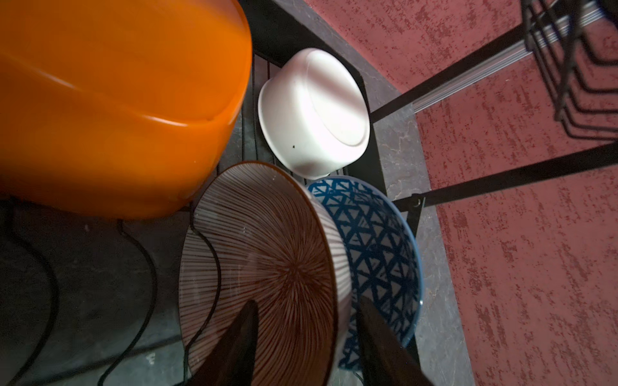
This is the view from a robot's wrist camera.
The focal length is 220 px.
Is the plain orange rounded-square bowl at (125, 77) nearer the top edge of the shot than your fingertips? Yes.
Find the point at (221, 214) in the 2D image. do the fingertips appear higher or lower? In the 2D image, the fingertips appear lower than the point at (221, 214).
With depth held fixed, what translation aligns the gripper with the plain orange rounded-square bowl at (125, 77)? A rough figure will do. Go 5 centimetres to the left and 9 centimetres up.
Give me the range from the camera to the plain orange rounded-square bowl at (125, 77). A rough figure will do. Roughly 6 centimetres from the viewpoint.
